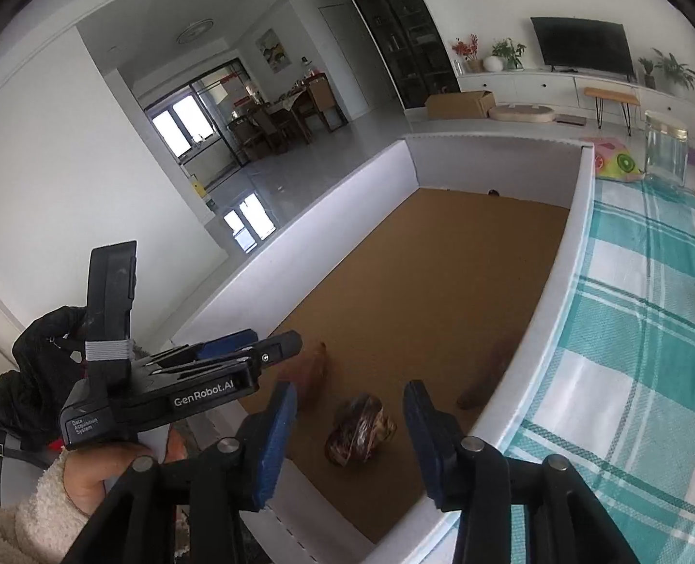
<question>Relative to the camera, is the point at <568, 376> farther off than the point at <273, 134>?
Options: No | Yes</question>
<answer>No</answer>
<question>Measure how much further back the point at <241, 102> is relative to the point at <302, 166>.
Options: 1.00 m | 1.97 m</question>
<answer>1.00 m</answer>
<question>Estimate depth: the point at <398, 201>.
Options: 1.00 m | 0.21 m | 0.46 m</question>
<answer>0.46 m</answer>
